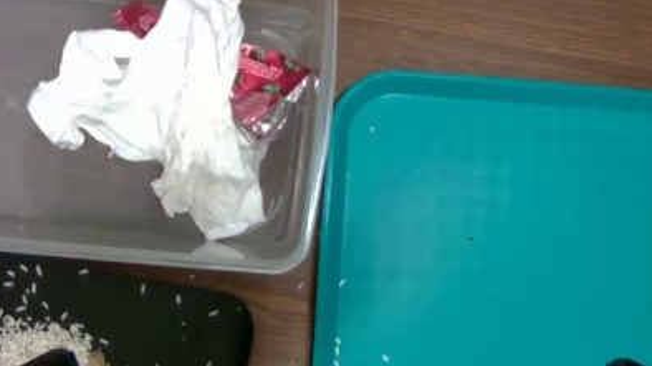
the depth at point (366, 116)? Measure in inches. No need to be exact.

It's roughly 16in from the lens.

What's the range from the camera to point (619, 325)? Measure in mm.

Around 393mm.

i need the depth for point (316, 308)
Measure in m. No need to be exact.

I'd say 0.38m.

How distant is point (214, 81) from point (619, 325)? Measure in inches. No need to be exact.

They're about 13in apart.

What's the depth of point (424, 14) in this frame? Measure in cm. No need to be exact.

The depth is 41cm.

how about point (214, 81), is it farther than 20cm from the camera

Yes

